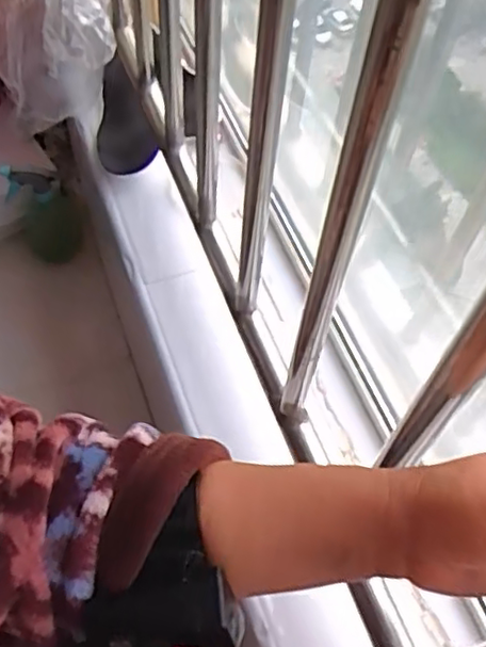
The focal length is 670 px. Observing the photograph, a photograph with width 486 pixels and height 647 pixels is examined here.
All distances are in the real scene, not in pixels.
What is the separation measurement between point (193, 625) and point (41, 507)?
0.294 ft

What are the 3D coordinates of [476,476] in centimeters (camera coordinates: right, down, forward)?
(10.4, 6.9, 31.2)

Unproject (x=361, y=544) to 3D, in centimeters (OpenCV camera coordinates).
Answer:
(5.6, 10.5, 32.6)

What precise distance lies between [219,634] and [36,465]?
11.9 cm

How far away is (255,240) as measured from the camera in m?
0.627

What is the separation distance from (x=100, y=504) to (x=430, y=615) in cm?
43.4

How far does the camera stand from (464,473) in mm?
315

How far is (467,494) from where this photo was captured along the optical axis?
0.306 m

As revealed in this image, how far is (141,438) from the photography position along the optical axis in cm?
35.1

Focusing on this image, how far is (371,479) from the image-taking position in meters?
0.330

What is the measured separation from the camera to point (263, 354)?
0.681 m

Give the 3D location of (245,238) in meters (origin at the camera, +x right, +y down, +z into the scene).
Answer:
(0.002, -0.077, 0.613)

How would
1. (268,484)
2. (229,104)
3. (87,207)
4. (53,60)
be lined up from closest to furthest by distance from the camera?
(268,484)
(53,60)
(229,104)
(87,207)

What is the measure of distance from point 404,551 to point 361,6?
2.017 feet

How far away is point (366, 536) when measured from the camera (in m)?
0.325

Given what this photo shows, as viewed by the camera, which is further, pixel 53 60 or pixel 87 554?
pixel 53 60

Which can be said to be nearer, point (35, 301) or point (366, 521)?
point (366, 521)

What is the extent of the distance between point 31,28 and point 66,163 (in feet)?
1.090

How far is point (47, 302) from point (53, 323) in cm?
4.1

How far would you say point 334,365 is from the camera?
753 millimetres

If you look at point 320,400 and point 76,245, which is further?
point 76,245

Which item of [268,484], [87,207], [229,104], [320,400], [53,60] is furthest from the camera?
[87,207]

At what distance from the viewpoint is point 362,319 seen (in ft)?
2.682
